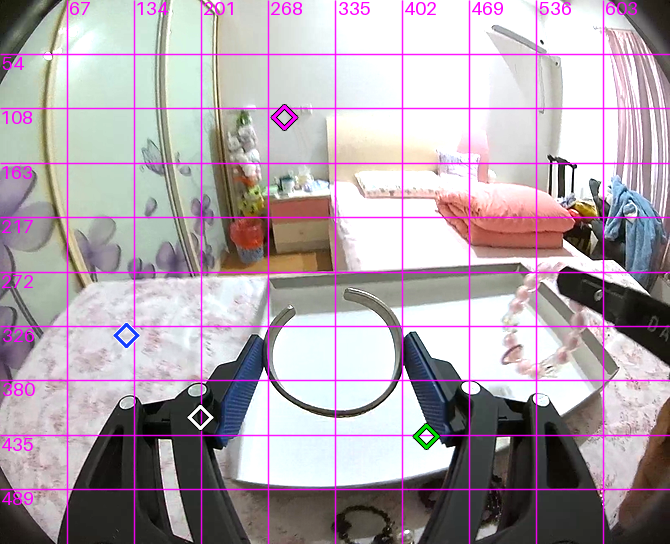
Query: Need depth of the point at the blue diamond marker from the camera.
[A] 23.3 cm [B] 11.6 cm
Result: A
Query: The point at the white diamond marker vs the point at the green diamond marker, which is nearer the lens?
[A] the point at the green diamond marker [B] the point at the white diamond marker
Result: B
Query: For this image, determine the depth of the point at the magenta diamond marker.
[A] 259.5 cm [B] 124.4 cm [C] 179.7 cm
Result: C
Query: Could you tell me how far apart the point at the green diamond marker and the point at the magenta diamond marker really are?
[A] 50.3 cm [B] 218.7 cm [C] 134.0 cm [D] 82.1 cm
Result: B
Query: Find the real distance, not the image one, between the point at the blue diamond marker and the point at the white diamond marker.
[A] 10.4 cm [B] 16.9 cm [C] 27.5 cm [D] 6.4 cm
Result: C
